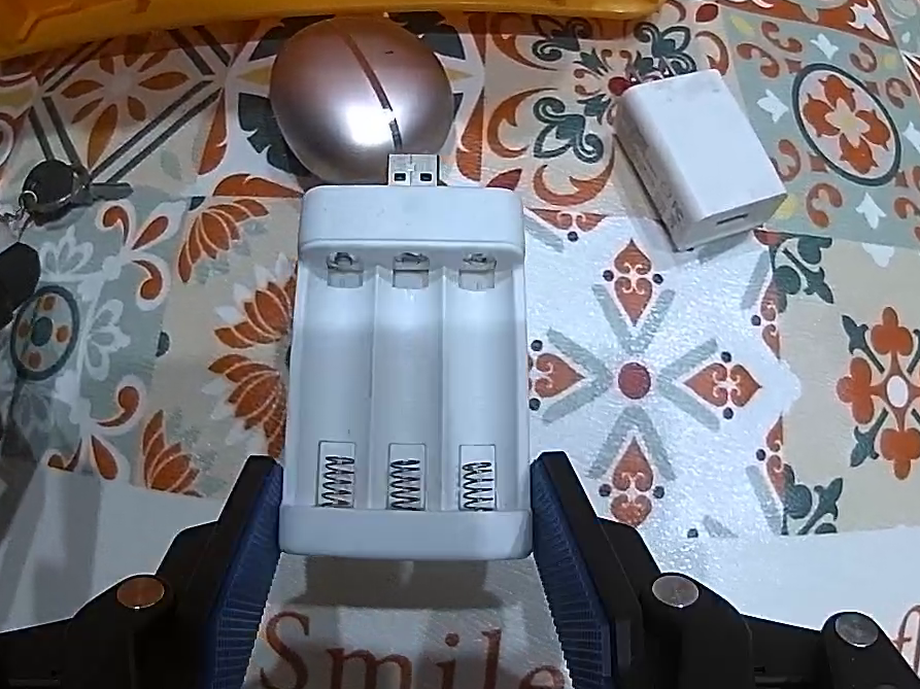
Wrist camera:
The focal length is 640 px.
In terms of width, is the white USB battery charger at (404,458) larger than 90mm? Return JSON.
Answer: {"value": false}
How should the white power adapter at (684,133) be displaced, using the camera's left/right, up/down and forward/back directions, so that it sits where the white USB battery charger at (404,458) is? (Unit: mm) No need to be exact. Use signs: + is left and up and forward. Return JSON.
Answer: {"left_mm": 79, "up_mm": -79, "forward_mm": -44}
